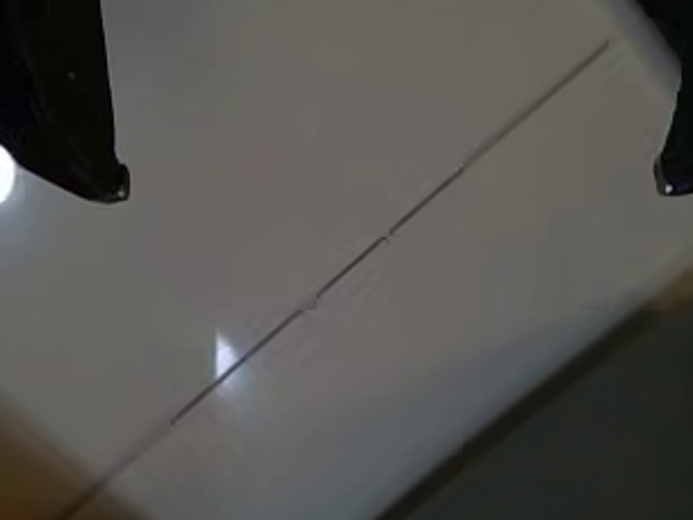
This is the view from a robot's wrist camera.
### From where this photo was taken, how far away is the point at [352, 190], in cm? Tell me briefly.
64.9 cm.

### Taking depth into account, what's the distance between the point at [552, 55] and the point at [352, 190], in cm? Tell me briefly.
Looks like 16.7 cm.

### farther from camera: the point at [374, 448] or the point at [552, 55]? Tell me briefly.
It's the point at [374, 448].

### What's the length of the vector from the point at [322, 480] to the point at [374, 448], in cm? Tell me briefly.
roughly 5.1 cm

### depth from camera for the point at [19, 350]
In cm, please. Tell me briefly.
Close to 66.2 cm.

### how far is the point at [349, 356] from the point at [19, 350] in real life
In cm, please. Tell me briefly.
About 24.8 cm.

